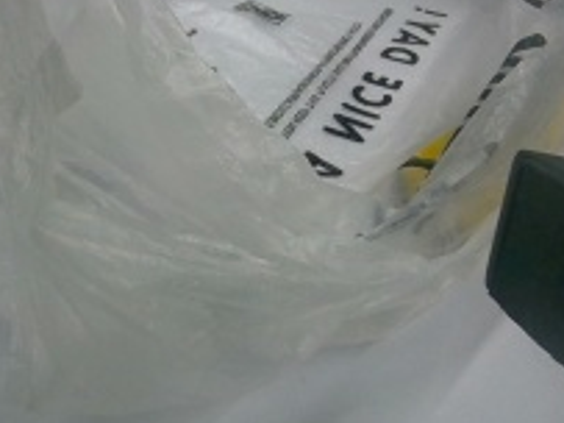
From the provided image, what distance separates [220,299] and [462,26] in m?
0.224

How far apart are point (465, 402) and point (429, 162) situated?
65 millimetres

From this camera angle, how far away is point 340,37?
0.264 metres

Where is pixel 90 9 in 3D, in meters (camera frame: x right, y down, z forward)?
(-0.042, -0.045, 0.126)

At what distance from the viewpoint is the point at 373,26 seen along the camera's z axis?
0.903 ft

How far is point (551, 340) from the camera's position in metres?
0.089

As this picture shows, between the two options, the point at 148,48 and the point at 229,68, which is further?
the point at 229,68

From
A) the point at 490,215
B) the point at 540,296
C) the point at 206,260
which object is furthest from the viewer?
the point at 490,215

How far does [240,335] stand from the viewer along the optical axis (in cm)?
11.8

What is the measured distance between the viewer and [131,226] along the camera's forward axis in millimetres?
108

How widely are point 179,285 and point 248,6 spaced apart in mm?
190

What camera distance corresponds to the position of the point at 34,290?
0.292 feet

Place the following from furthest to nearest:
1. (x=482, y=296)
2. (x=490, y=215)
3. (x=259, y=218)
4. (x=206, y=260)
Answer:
(x=482, y=296) → (x=490, y=215) → (x=259, y=218) → (x=206, y=260)

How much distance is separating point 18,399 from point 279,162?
82mm

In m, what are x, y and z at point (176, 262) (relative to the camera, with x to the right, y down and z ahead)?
(-0.019, 0.009, 0.108)

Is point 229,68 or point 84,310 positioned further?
point 229,68

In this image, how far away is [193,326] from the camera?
0.359 ft

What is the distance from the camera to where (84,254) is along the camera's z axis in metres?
0.094

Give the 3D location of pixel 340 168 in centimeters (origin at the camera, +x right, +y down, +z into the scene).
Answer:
(1.8, -1.4, 20.9)

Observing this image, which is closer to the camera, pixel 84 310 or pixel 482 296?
pixel 84 310

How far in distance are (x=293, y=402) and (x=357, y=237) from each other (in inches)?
1.67

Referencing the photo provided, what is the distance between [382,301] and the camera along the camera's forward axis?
138mm

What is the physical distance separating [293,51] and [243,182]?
4.95 inches
